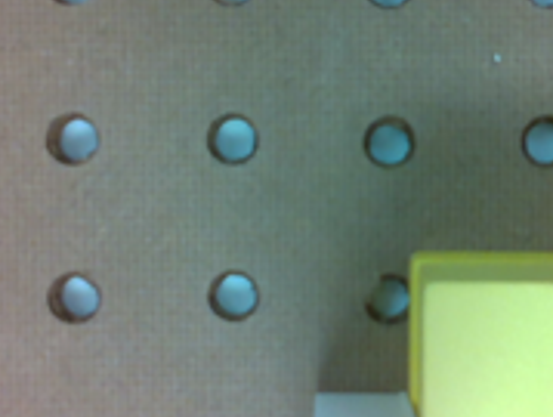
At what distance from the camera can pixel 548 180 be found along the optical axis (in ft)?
0.49

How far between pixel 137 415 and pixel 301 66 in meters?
0.06

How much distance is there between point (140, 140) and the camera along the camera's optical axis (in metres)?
0.15

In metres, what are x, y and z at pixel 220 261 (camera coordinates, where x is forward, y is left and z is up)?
(0.154, 0.009, -0.008)

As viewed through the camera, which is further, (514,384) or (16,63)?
(16,63)

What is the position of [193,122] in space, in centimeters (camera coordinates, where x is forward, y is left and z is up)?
(15.3, 1.3, 1.4)

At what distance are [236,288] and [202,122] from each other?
2.8 cm

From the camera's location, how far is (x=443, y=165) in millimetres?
150

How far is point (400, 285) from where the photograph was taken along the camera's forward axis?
0.15 m

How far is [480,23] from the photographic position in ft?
0.48

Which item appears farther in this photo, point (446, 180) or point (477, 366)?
point (446, 180)

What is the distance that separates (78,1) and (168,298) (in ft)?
0.16

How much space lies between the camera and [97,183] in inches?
6.09

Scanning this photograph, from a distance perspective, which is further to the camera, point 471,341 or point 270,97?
point 270,97

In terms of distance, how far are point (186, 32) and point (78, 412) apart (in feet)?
0.21

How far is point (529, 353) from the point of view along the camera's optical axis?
12.3cm

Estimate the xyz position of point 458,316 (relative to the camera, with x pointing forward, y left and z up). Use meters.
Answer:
(0.124, -0.024, -0.014)

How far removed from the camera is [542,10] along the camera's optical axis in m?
0.15

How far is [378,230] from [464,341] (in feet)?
0.10

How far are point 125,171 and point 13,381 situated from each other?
0.125 feet

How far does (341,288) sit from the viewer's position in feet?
0.50
